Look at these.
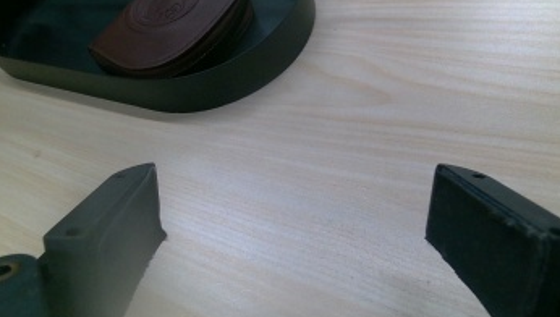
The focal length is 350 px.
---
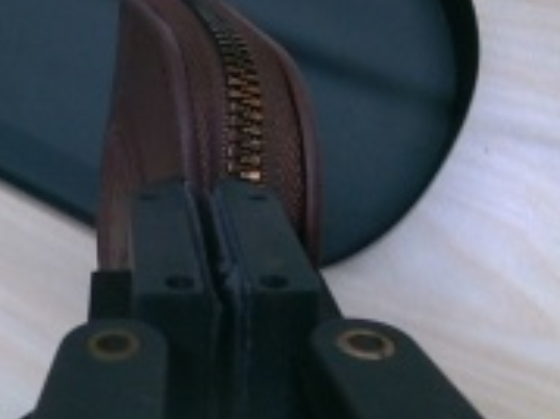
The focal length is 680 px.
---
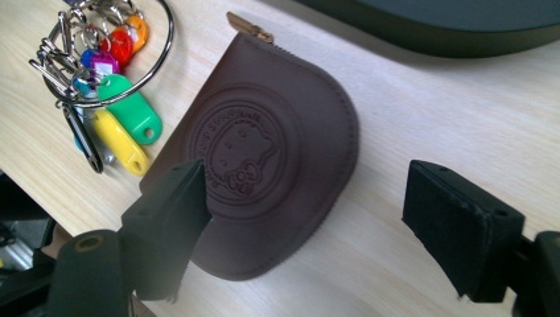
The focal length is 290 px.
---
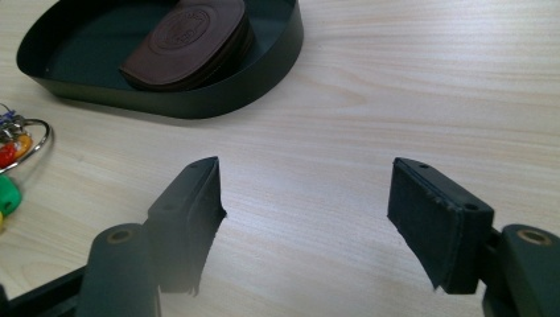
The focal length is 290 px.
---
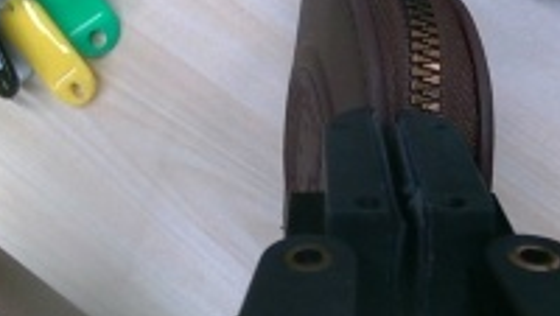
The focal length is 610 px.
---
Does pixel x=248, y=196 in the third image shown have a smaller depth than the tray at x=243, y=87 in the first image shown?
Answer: yes
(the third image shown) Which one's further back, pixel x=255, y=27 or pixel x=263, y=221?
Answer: pixel x=255, y=27
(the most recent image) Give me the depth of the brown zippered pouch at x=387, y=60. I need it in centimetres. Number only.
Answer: 13.3
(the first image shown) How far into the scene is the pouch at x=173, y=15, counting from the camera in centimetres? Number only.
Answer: 21.7
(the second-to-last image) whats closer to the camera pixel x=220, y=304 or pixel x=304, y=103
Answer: pixel x=220, y=304
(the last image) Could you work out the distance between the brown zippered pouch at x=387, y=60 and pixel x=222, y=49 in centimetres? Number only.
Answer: 11.1
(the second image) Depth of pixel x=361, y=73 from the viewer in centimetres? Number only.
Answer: 26.3
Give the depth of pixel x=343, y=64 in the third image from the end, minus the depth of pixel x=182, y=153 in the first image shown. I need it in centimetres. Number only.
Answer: -5.4
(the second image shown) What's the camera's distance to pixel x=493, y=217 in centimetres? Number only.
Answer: 26.1
